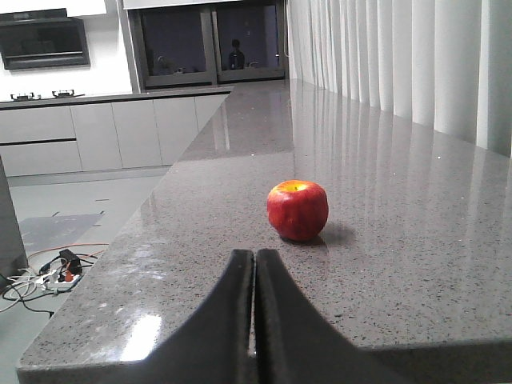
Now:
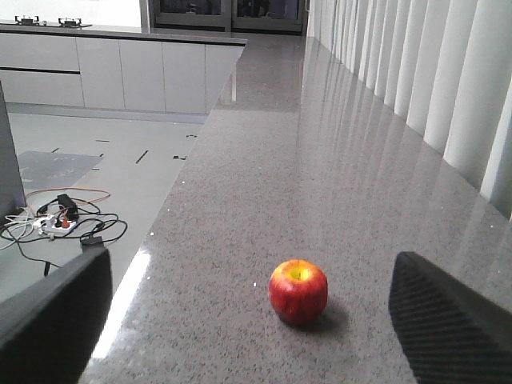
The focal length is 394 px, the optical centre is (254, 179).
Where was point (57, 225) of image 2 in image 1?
[60, 279]
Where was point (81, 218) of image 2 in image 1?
[84, 271]
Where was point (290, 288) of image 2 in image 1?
[287, 197]
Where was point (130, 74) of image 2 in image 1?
[125, 134]
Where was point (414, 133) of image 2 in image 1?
[403, 119]
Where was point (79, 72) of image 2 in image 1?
[75, 138]
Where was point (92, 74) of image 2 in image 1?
[88, 139]
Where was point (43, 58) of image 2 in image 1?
[40, 130]
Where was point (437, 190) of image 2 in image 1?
[431, 147]
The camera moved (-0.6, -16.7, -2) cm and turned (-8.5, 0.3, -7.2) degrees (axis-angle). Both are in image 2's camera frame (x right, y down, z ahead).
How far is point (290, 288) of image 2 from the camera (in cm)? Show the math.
In image 1: (287, 197)
Lens distortion: small
Corrected for the turn = (287, 197) rotated by (8.5, -0.3, 7.2) degrees = (286, 142)
Disparity in y = 142 − 288 = -146 px
Pixels from centre = 142 − 179 = -37 px
Depth = (focal length × move down − pixels from centre × move ahead) ÷ disparity = (394 × (-16.7) − (-37) × (-2)) ÷ (-146) = (-6579.8 − 74) ÷ (-146) = -6653.8 ÷ (-146) = 45.6 cm
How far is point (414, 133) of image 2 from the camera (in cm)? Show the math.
In image 1: (403, 119)
Lens distortion: small
Corrected for the turn = (403, 119) rotated by (8.5, -0.3, 7.2) degrees = (415, 78)
Disparity in y = 78 − 133 = -55 px
Pixels from centre = 78 − 179 = -101 px
Depth = (focal length × move down − pixels from centre × move ahead) ÷ disparity = (394 × (-16.7) − (-101) × (-2)) ÷ (-55) = (-6579.8 − 202) ÷ (-55) = -6781.8 ÷ (-55) = 123.3 cm
